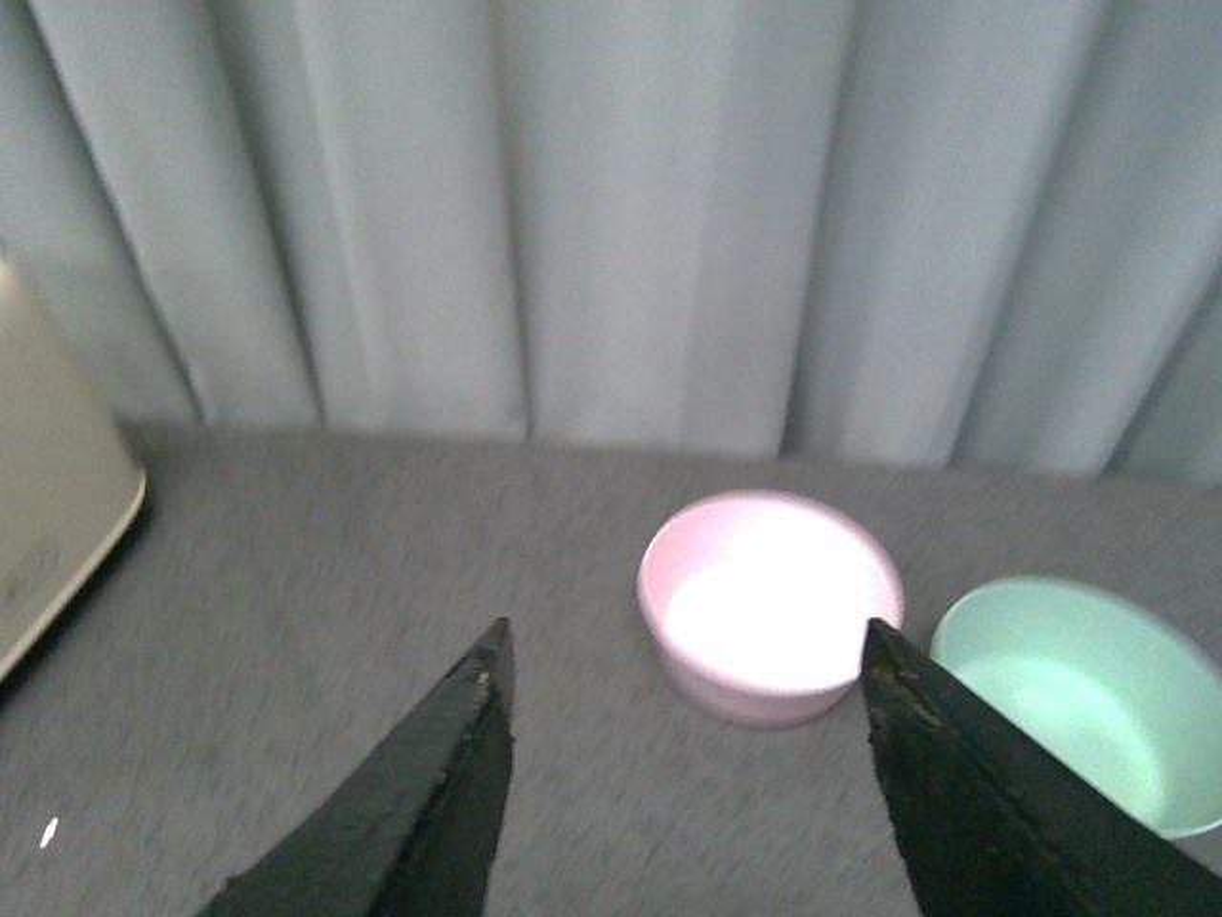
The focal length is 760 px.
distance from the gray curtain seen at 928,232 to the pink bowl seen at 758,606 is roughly 0.22m
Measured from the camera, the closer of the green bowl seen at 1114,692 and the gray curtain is the green bowl.
